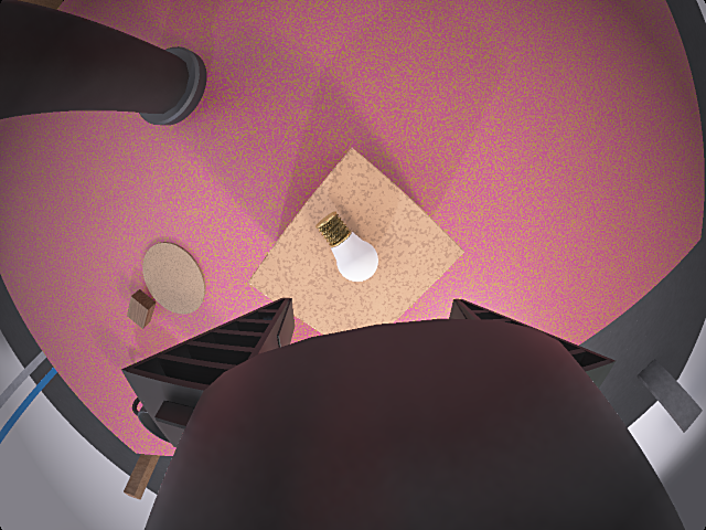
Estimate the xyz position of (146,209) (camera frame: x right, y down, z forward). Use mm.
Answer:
(-253, -68, 263)

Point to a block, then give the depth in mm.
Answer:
(140, 308), 292 mm

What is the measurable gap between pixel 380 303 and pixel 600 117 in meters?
0.389

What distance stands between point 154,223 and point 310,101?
0.231 m

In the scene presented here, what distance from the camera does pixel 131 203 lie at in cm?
25.9

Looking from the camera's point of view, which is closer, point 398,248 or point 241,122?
point 398,248

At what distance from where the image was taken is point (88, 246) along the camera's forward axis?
277 mm

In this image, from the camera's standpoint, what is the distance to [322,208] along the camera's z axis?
17.9 centimetres

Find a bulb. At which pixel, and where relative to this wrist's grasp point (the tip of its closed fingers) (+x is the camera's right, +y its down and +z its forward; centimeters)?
[349,248], offset (-1.0, -2.8, 6.8)

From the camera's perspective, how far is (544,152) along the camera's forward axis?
0.247m

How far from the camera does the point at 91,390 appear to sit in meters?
0.416

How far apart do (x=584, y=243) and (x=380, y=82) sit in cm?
34.4

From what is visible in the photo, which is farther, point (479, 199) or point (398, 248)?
point (479, 199)

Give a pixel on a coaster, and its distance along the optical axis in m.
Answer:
(173, 277), 0.294 m

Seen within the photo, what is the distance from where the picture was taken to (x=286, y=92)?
0.225 m

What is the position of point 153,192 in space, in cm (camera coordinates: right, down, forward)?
(-23.6, -8.6, 25.6)

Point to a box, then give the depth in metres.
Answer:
(375, 222), 0.184 metres

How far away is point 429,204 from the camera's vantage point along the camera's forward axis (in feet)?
0.895

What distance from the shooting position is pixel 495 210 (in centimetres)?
27.5

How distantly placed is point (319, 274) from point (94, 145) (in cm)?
36.3
